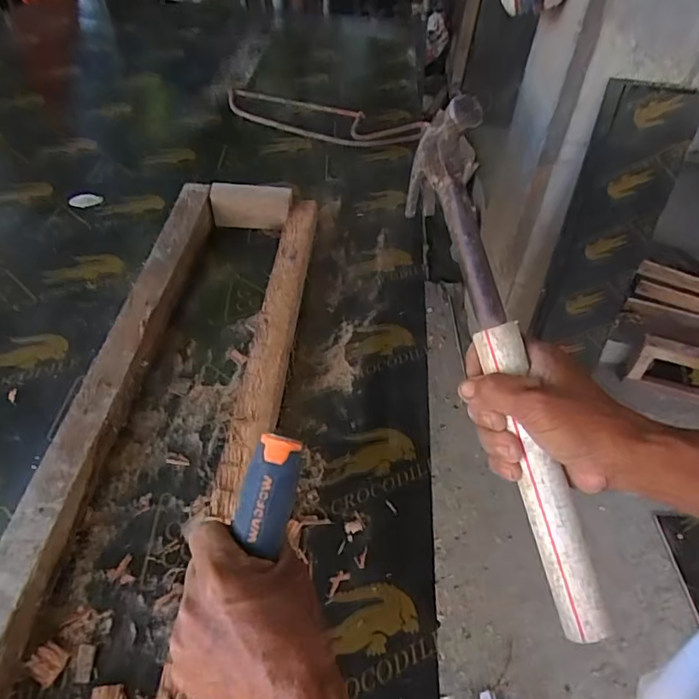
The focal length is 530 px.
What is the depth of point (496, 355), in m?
0.359
